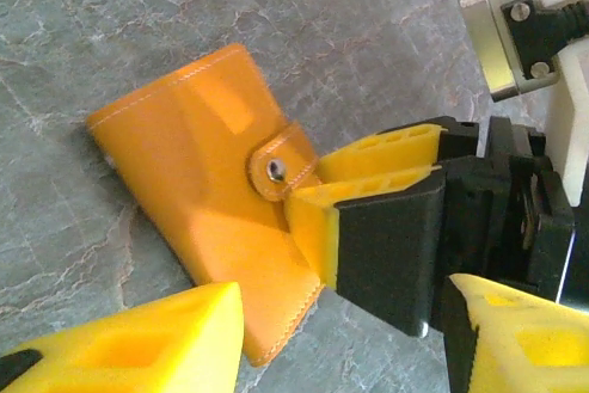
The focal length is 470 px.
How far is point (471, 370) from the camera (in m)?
0.075
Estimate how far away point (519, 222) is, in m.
0.154
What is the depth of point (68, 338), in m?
0.068
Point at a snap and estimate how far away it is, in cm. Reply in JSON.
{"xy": [276, 170], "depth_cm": 18.6}
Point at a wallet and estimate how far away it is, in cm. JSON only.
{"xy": [206, 185], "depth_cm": 16.3}
